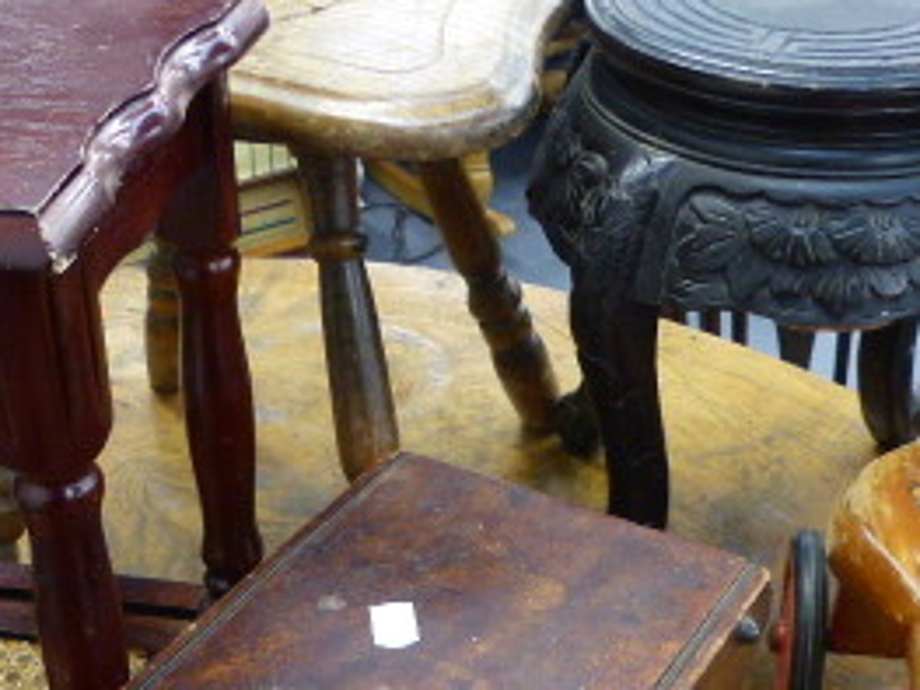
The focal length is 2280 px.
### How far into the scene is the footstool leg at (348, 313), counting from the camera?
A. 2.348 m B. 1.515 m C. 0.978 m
B. 1.515 m

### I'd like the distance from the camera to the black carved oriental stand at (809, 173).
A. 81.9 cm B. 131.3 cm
B. 131.3 cm

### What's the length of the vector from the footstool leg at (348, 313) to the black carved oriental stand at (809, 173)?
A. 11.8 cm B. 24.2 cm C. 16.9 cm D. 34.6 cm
D. 34.6 cm

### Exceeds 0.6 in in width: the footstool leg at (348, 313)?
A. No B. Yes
B. Yes

